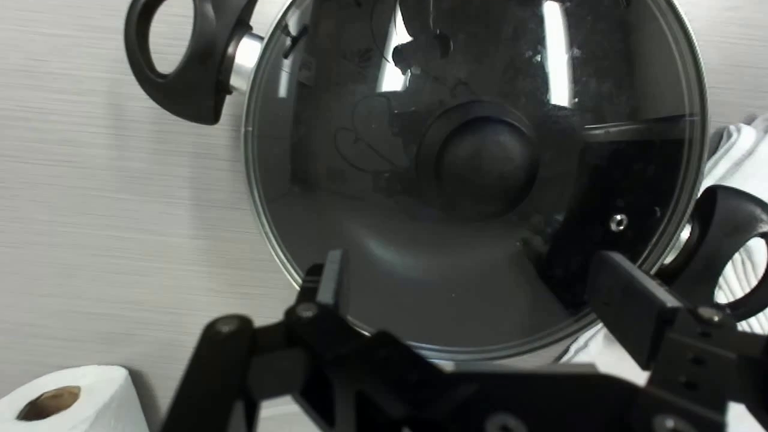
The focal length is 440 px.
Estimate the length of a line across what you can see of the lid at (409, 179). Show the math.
True size ≈ 24.0 cm
Edges: (249, 179), (698, 179)
Apparent size = 698 - 249 = 449 px
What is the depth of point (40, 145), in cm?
35.2
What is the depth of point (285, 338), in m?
0.112
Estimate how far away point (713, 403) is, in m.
0.080
